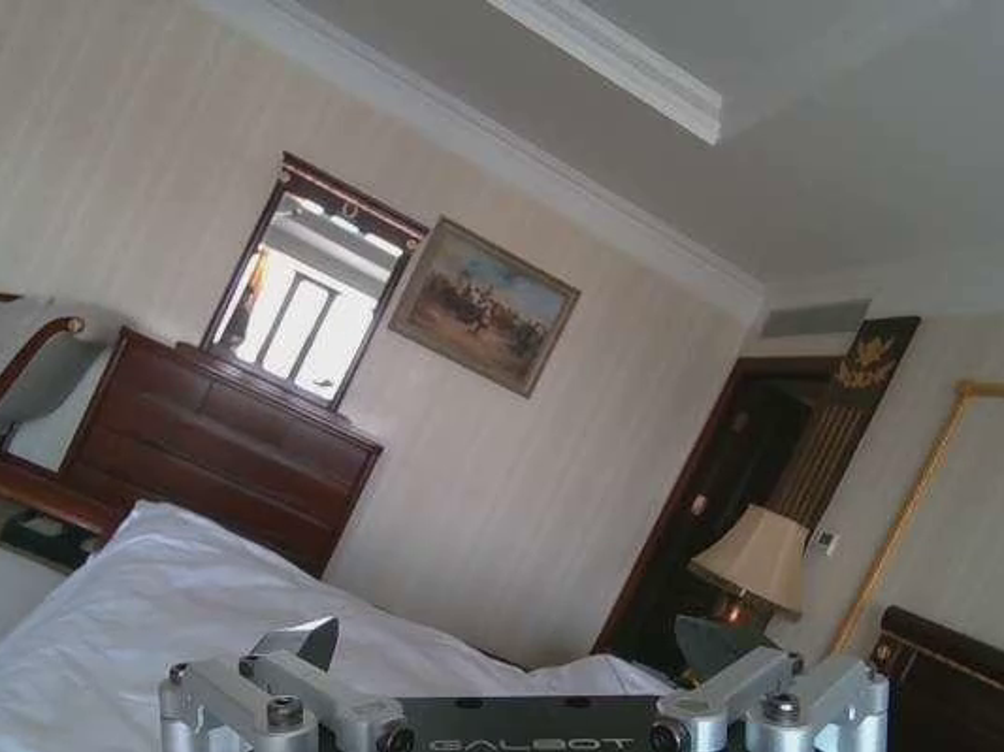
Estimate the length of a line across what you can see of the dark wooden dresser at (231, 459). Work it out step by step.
Real size ≈ 107.9 cm
Endpoints: (93, 401), (350, 509)
Apparent size = √((350 − 93)² + (509 − 401)²) = 279 px
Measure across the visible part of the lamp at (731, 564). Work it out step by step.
Real size ≈ 36.6 cm
Endpoints: (690, 561), (801, 570)
Apparent size = √((801 − 690)² + (570 − 561)²) = 111 px
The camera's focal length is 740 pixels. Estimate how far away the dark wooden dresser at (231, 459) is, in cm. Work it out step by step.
Depth = focal length × real size / apparent size = 740 × 107.9 / 279 = 286.2 cm
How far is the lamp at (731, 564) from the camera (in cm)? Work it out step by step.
Depth = focal length × real size / apparent size = 740 × 36.6 / 111 = 244.0 cm
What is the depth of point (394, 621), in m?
1.658
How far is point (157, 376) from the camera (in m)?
2.881
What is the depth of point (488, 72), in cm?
295.8
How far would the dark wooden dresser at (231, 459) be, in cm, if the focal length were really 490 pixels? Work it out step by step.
Depth = focal length × real size / apparent size = 490 × 107.9 / 279 = 189.5 cm
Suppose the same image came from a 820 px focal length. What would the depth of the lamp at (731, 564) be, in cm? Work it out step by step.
Depth = focal length × real size / apparent size = 820 × 36.6 / 111 = 270.4 cm
